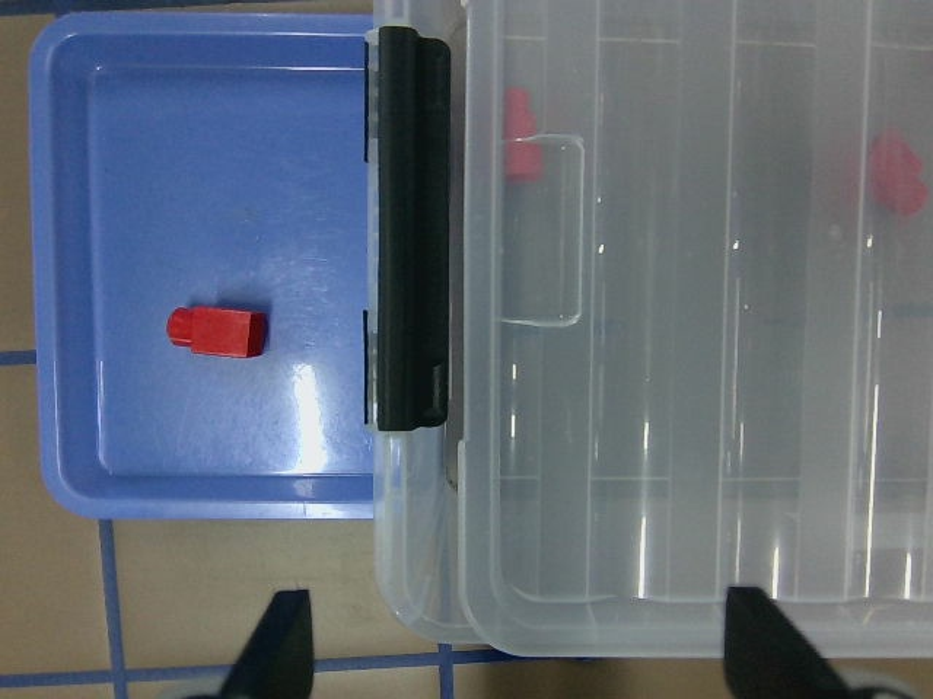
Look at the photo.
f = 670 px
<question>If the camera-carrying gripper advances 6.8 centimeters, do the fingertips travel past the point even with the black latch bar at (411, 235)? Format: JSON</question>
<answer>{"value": false}</answer>
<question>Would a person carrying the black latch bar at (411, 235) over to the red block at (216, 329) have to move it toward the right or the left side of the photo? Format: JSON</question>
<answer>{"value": "left"}</answer>
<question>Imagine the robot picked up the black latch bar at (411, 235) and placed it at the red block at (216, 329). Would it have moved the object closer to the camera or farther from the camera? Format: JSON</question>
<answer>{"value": "farther"}</answer>
